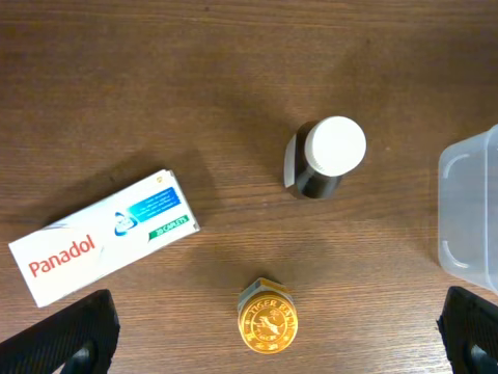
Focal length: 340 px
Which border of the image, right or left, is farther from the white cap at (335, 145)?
Left
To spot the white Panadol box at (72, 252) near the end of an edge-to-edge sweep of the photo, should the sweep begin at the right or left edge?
Right
